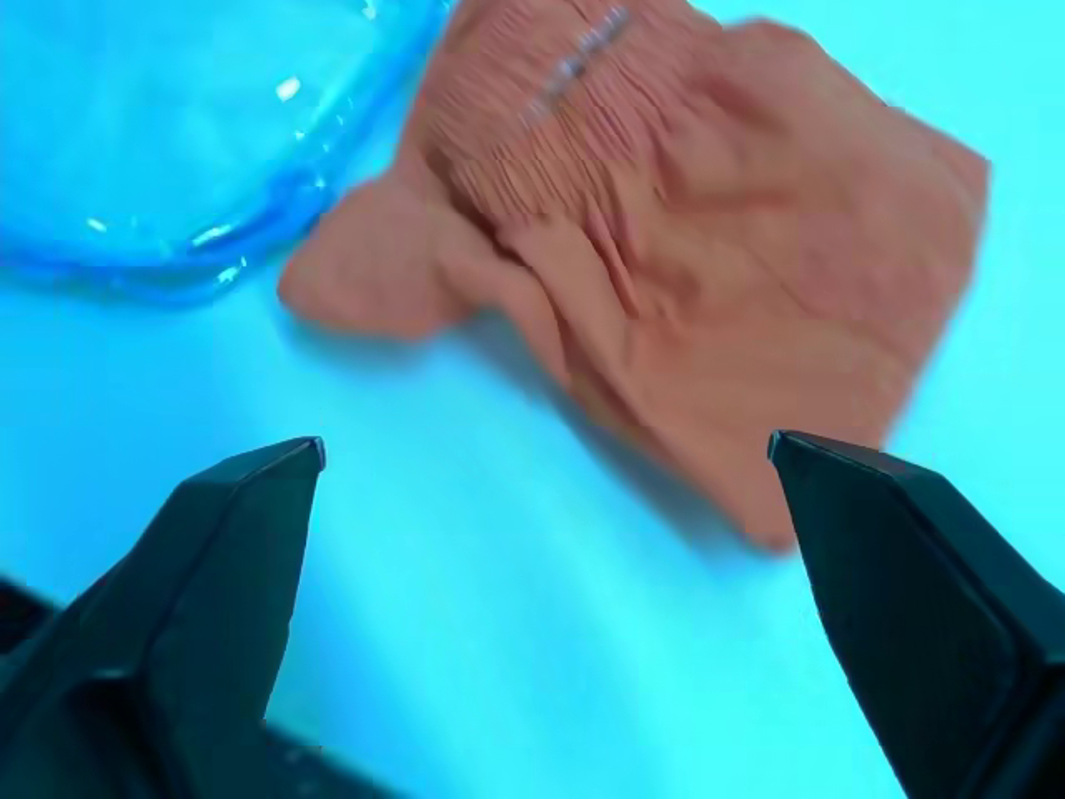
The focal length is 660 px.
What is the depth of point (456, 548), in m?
0.20
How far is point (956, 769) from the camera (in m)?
0.06
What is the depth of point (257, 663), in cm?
7.4
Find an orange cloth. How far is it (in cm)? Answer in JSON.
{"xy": [726, 242], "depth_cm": 21.3}
